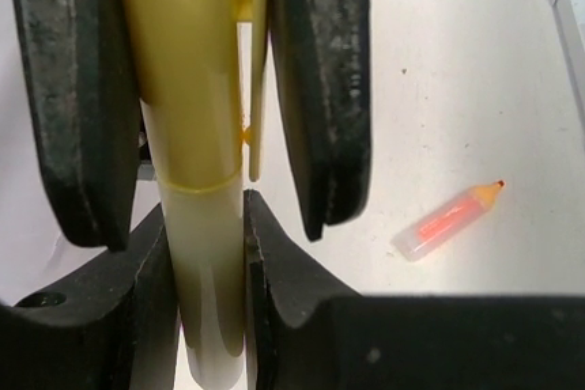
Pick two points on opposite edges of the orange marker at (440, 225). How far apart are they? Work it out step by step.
True size ≈ 10.4 cm
Edge pixels: (401, 251), (504, 184)
Size in pixels = √((504 - 401)² + (251 - 184)²) = 123 px
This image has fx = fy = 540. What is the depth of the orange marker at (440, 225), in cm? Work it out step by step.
Distance = focal length × true size / size in pixels = 540 × 10.4 / 123 = 45.7 cm
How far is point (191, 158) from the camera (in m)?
0.081
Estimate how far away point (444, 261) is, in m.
0.422
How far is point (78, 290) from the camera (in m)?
0.077
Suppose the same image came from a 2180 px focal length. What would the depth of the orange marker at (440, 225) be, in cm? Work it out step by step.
Distance = focal length × true size / size in pixels = 2180 × 10.4 / 123 = 184.3 cm
